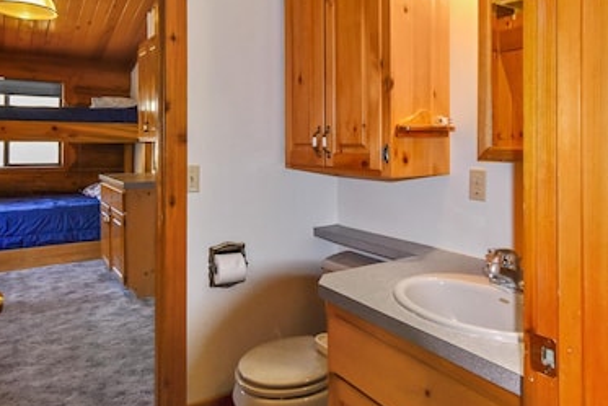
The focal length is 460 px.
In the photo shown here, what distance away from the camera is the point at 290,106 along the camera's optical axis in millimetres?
2177

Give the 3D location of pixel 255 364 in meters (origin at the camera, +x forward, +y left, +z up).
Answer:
(1.80, 0.18, -0.59)

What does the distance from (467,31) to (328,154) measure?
2.41 ft

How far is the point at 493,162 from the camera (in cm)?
169

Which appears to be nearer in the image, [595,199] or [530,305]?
[595,199]

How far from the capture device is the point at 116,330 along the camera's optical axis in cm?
325

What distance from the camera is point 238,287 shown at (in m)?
2.22

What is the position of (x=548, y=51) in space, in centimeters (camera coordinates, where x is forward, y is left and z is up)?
(71, -39, 24)

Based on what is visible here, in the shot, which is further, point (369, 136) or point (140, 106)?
point (140, 106)

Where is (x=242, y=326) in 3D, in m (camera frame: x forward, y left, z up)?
(2.25, 0.29, -0.56)

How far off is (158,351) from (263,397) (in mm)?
596

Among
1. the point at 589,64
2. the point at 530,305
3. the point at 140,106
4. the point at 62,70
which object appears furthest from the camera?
the point at 62,70

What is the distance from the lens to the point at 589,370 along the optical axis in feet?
2.39

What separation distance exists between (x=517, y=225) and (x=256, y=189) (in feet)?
3.76

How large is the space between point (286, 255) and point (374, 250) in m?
0.48

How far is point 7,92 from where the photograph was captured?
5.72m

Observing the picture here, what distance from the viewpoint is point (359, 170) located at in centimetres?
181

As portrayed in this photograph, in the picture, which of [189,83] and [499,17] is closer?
[499,17]

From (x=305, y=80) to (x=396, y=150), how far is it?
617 mm

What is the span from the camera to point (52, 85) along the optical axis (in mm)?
5958

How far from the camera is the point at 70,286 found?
4131mm

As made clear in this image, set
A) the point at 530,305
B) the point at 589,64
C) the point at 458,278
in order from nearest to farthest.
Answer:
the point at 589,64 → the point at 530,305 → the point at 458,278

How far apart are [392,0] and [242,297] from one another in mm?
1459
